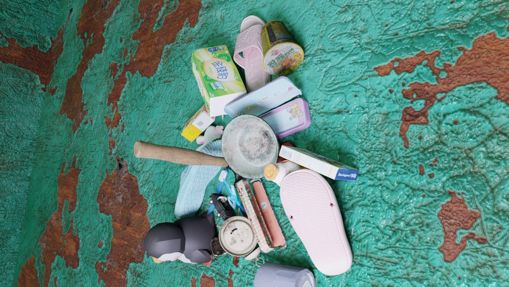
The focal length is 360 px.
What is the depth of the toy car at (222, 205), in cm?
97.2
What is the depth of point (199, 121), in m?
1.060
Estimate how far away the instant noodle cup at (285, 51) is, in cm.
88.4
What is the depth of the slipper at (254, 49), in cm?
96.5
